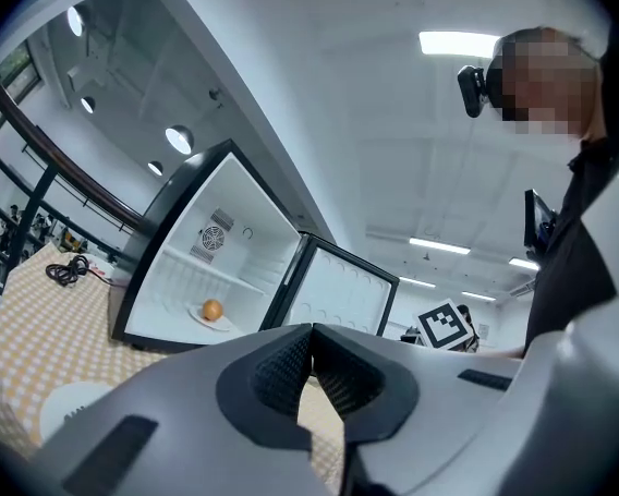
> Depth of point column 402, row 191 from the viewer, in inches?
Relative to the camera, point column 402, row 191 sits at a depth of 114.3 in.
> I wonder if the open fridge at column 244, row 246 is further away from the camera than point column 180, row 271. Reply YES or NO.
YES.
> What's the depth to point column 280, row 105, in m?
From the viewpoint of this photo, point column 280, row 105 is 1.237 m away.
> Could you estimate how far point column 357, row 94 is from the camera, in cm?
Measured from the camera, point column 357, row 94 is 172.2 cm away.
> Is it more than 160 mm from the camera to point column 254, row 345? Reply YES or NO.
NO.
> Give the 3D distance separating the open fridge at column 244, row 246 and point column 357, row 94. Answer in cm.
distance from the open fridge at column 244, row 246 to point column 357, row 94 is roughly 257.3 cm
